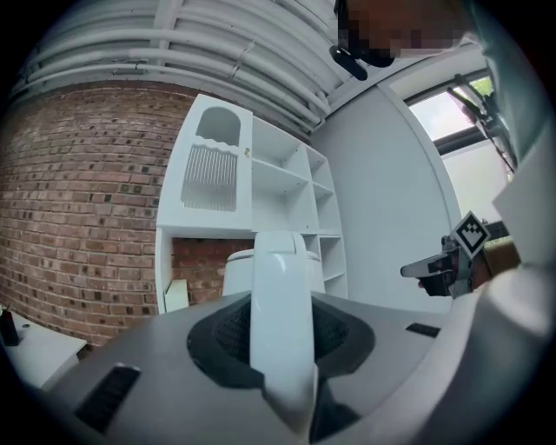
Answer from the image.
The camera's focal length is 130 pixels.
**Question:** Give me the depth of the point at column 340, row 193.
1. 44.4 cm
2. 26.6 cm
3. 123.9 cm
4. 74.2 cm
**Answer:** 3.

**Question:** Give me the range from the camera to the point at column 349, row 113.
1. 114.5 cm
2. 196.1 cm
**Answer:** 1.

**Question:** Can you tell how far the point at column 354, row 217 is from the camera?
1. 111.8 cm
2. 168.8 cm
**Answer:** 1.

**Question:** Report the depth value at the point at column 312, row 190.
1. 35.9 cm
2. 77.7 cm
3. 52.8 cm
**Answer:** 2.

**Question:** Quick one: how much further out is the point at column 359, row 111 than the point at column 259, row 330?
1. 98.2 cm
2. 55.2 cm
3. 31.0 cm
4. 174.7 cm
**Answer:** 1.

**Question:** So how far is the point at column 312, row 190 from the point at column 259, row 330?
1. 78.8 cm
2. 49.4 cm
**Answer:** 1.

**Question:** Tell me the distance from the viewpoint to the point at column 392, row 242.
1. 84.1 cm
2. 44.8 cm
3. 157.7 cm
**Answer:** 1.

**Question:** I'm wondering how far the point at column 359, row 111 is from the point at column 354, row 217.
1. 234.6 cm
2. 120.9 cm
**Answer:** 2.

